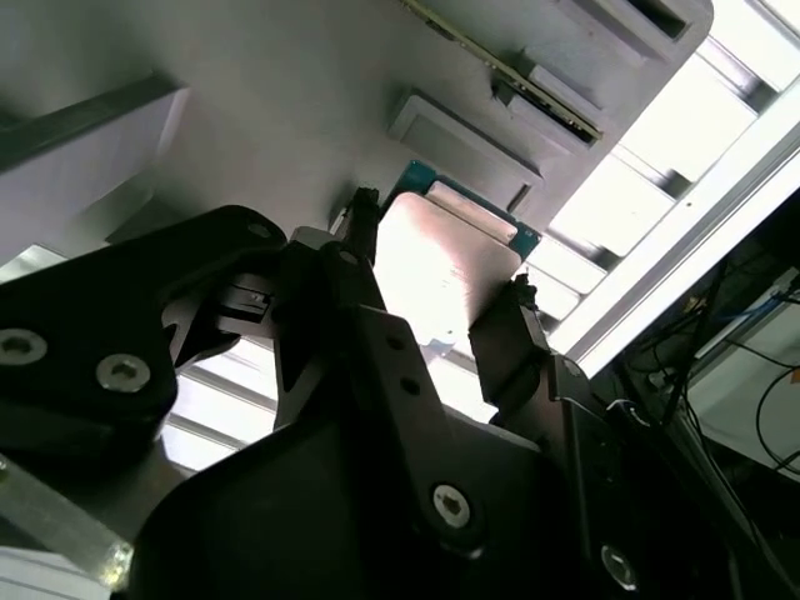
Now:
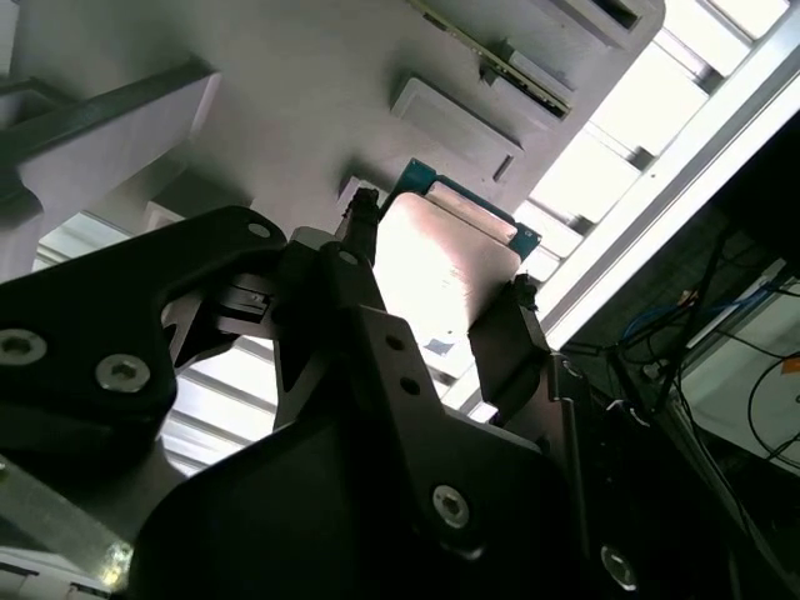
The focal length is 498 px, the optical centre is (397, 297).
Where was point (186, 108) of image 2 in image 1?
[152, 127]
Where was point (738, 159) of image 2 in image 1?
[787, 186]
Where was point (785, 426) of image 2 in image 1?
[793, 437]
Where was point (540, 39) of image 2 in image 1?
[564, 49]
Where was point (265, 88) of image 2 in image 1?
[242, 105]
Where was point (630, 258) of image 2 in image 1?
[659, 294]
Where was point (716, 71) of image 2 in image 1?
[768, 85]
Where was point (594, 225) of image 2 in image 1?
[620, 259]
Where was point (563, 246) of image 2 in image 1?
[584, 282]
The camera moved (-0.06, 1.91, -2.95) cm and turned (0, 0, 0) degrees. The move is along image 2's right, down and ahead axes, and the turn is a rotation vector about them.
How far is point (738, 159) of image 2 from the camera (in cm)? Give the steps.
Same point in image 1: (787, 186)
Lens distortion: small
Corrected for the turn = (787, 186) rotated by (0, 0, 0) degrees = (787, 186)
Parallax in x = 787 − 738 = 49 px
Pixels from centre = 787 − 397 = 390 px
Depth = (focal length × move right − pixels from centre × move ahead) ÷ parallax = (498 × (-0.06) − 390 × (-2.95)) ÷ 49 = (-29.88 − (-1150.5)) ÷ 49 = 1120.62 ÷ 49 = 22.9 cm
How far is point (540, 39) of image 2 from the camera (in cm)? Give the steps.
Same point in image 1: (564, 49)
Lens distortion: small
Corrected for the turn = (564, 49) rotated by (0, 0, 0) degrees = (564, 49)
Parallax in x = 564 − 540 = 24 px
Pixels from centre = 564 − 397 = 167 px
Depth = (focal length × move right − pixels from centre × move ahead) ÷ parallax = (498 × (-0.06) − 167 × (-2.95)) ÷ 24 = (-29.88 − (-492.65)) ÷ 24 = 462.77 ÷ 24 = 19.3 cm
